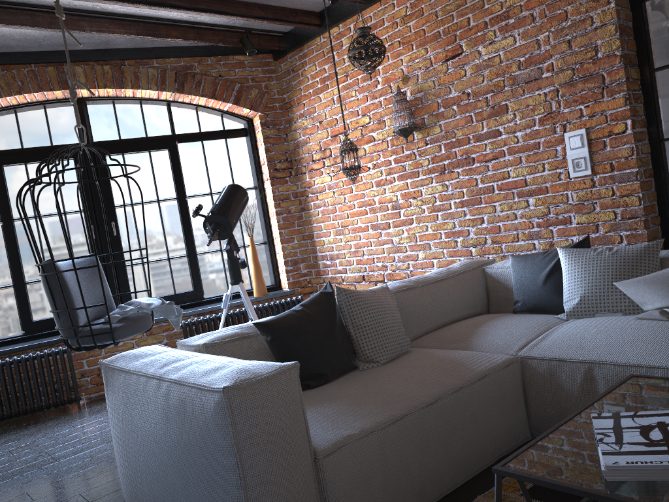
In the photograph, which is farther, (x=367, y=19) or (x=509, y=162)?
(x=367, y=19)

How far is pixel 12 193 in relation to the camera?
124 feet

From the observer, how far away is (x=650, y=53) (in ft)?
10.2

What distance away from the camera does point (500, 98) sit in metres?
3.58

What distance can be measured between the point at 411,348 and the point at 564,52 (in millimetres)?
1869

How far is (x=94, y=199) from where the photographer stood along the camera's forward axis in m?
4.87

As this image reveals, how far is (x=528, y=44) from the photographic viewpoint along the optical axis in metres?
3.39

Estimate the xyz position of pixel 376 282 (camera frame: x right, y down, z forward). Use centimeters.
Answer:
(34, 23, 469)

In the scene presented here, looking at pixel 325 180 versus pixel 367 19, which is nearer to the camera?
pixel 367 19

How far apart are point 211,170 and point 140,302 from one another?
3976 centimetres

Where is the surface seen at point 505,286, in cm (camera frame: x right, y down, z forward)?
(99, 18, 334)

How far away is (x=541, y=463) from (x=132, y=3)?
11.6ft

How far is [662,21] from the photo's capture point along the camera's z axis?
303cm

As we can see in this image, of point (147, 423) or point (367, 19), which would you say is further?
point (367, 19)

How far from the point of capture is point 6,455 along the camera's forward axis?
3.44 meters

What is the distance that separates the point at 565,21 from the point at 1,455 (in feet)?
13.5

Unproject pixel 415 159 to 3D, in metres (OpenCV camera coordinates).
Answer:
(0.59, -0.68, 4.18)

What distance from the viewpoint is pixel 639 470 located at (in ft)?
3.91

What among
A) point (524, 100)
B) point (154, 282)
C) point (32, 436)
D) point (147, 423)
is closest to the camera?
point (147, 423)

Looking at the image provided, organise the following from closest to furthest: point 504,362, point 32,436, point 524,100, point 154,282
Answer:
point 504,362, point 524,100, point 32,436, point 154,282

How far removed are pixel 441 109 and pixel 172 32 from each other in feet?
6.92

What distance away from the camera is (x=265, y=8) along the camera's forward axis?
429 centimetres

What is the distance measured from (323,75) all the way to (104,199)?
83.2 inches
